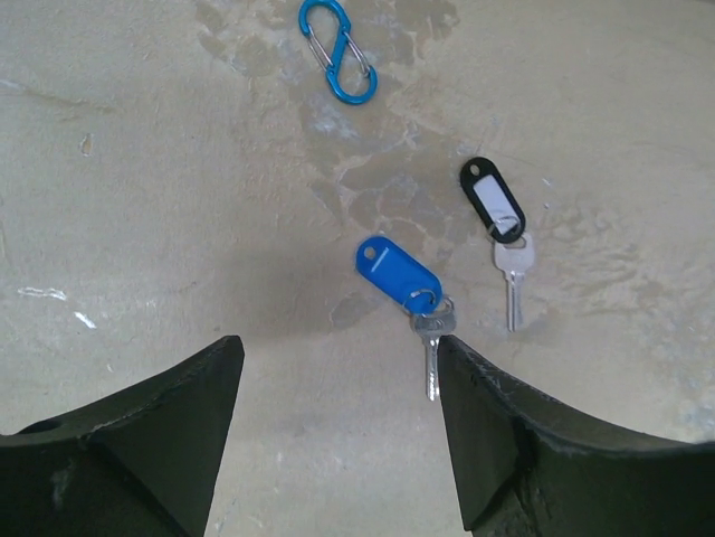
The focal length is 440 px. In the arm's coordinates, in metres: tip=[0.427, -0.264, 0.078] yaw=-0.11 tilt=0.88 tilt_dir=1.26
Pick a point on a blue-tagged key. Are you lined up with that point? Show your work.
Blue-tagged key: at (399, 274)
Spot straight below the gripper: (314, 327)
Offset right in the picture ≈ 0.039 m
Offset up in the picture ≈ 0.025 m
Picture right, in the arm's axes = (cos(yaw), sin(yaw)) = (cos(-0.11), sin(-0.11)) = (0.994, -0.110)
Picture up, in the arm's axes = (-sin(yaw), cos(yaw)) = (0.110, 0.994)
Move = offset right · picture right + offset up · picture up = 0.039 · (0.994, -0.110) + 0.025 · (0.110, 0.994) = (0.042, 0.021) m
New position = tip + move = (0.427, -0.264) + (0.042, 0.021) = (0.469, -0.243) m
Distance to move = √(0.042² + 0.021²) = 0.047 m
Lined up (within 0.02 m)? 0.047 ≥ 0.02, so no
